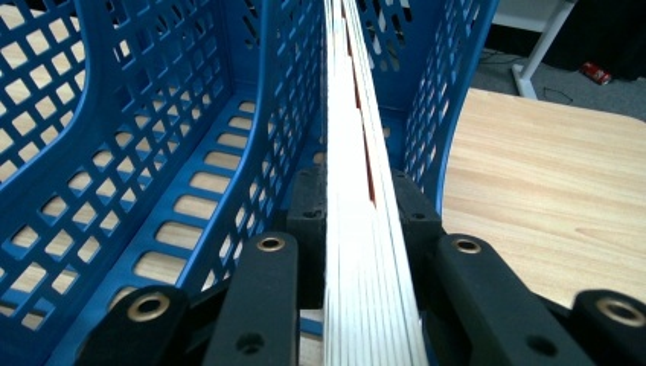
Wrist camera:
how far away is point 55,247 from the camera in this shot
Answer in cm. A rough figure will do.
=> Approximately 20 cm.
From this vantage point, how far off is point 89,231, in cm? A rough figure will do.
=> Depth: 17 cm.
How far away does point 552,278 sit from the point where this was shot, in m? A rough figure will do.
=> It's about 0.21 m away.
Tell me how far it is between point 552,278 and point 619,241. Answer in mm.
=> Approximately 70 mm.
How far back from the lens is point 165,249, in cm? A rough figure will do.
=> Maybe 20 cm.
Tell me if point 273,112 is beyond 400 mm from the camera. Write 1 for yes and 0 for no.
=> 0
